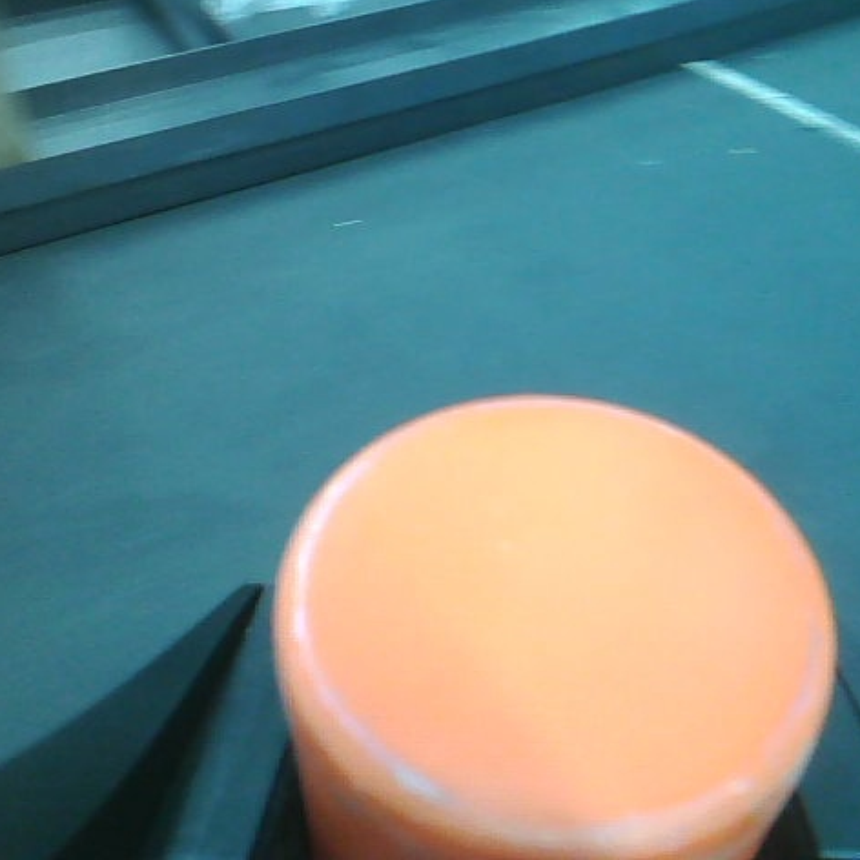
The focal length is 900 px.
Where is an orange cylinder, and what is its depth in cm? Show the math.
Location: (554, 587)
Endpoints: (274, 627), (835, 627)
Apparent size = 835 − 274 = 561 px
True size ≈ 5.4 cm
Depth = focal length × true size / apparent size = 900 × 5.4 / 561 = 8.7 cm
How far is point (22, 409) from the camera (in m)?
0.650
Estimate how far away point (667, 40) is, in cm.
103.8
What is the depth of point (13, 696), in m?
0.477
